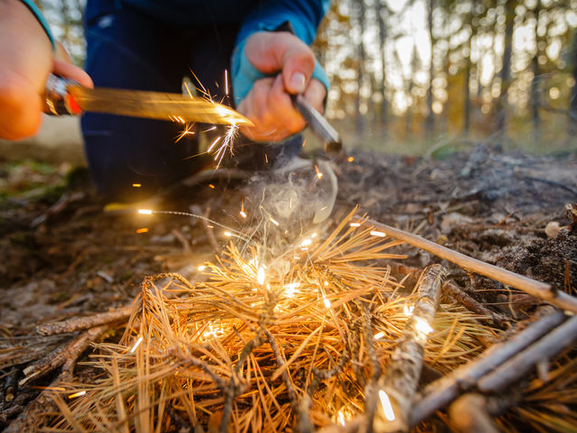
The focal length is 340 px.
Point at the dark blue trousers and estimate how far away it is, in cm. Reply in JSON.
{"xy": [161, 71], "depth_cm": 52.7}
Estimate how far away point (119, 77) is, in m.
0.48
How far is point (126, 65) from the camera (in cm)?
48.8
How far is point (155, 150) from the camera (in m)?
0.50
